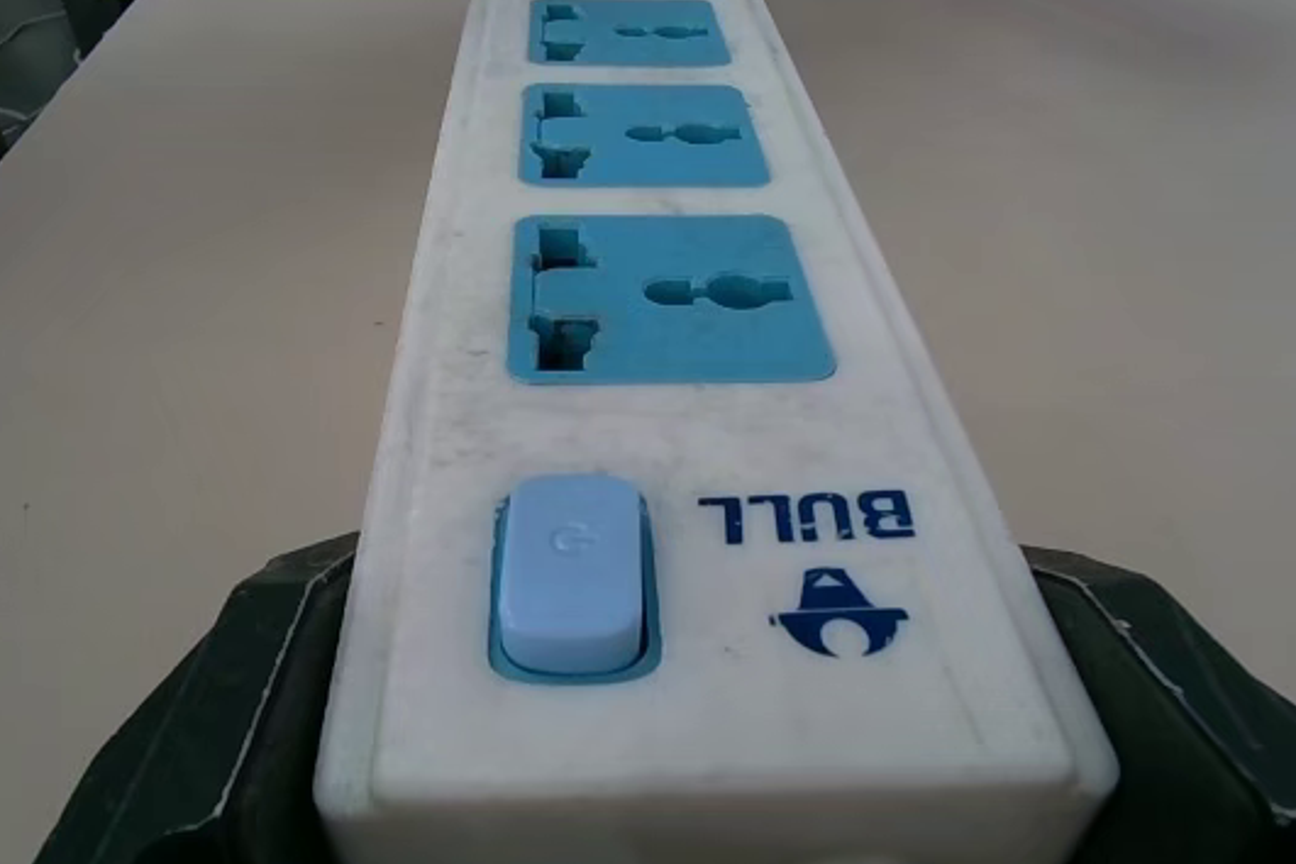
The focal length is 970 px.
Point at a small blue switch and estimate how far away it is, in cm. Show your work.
Pixel: (572, 574)
Opposite edges: (499, 574), (643, 574)
Apparent size = 643 - 499 = 144 px
Actual size: about 1.1 cm
Distance from the camera = focal length * actual size / apparent size = 970 * 1.1 / 144 = 7.4 cm
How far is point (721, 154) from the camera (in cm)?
13.3
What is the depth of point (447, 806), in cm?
6.3
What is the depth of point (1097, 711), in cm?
6.9
